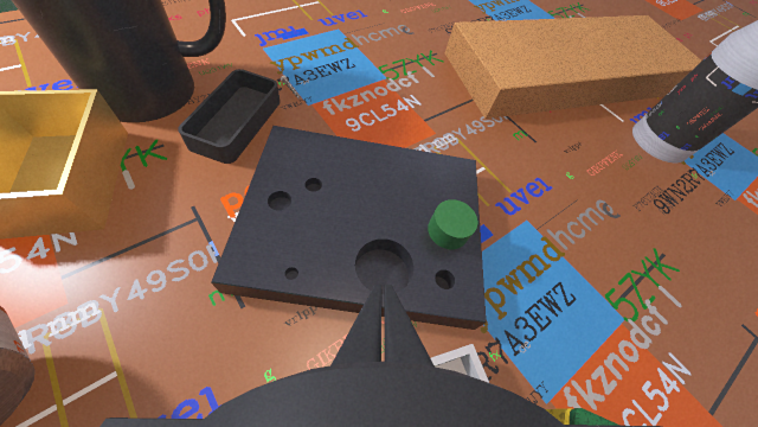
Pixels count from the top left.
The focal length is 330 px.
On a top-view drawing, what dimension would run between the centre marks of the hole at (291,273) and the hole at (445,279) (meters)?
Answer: 0.081 m
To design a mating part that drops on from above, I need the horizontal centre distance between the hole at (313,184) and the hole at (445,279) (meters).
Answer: 0.094 m
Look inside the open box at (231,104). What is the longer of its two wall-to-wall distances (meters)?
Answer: 0.069 m
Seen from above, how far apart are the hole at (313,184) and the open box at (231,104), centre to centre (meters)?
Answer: 0.088 m
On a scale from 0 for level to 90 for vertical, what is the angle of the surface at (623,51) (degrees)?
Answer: 0 degrees
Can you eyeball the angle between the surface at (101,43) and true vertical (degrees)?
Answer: 0 degrees
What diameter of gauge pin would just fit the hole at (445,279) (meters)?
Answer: 0.011 m
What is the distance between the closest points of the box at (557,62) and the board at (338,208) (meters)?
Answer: 0.065 m
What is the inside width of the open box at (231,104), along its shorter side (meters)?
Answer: 0.031 m
